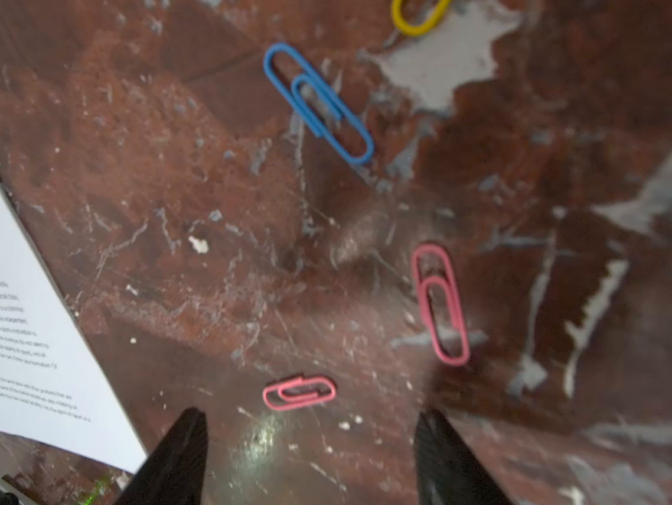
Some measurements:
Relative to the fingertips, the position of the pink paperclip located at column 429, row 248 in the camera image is higher.
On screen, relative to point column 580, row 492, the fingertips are higher.
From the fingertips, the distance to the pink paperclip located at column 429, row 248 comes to 2 inches.
